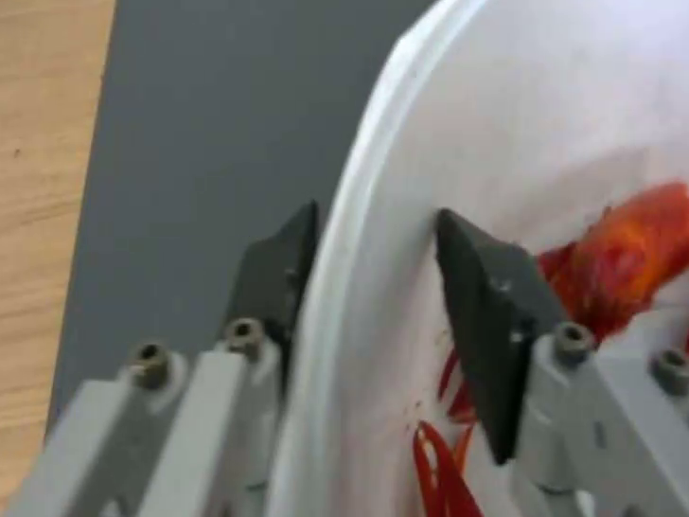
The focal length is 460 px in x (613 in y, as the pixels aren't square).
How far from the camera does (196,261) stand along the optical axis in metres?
0.195

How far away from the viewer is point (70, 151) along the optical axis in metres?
0.224

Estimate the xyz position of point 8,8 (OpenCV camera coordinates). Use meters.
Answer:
(-0.199, -0.112, 0.266)

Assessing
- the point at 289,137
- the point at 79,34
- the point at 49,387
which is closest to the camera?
the point at 49,387

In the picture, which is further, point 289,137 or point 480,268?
point 289,137

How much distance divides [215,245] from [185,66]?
8.4 centimetres

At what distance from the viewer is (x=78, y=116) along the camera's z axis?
231 millimetres

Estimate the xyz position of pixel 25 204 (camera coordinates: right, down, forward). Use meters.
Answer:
(-0.152, -0.019, 0.215)

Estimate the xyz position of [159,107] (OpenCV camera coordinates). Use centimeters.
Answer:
(-9.2, -5.6, 22.6)

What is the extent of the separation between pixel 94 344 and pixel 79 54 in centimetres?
13.3

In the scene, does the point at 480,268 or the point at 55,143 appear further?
the point at 55,143

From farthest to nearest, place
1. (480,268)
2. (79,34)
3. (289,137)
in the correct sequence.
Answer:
(79,34) > (289,137) > (480,268)

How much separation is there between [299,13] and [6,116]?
0.523 ft

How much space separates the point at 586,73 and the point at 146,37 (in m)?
0.214

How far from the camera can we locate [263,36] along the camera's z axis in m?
0.239

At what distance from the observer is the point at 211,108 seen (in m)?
0.224

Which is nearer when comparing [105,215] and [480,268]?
[480,268]

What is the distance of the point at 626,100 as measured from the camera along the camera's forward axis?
0.149 meters

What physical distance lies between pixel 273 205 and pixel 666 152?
0.148 metres

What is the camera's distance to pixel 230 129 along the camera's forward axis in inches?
8.60

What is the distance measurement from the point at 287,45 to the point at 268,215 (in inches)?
3.00

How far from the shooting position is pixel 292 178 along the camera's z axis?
0.206 metres

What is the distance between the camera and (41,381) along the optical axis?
0.182 meters
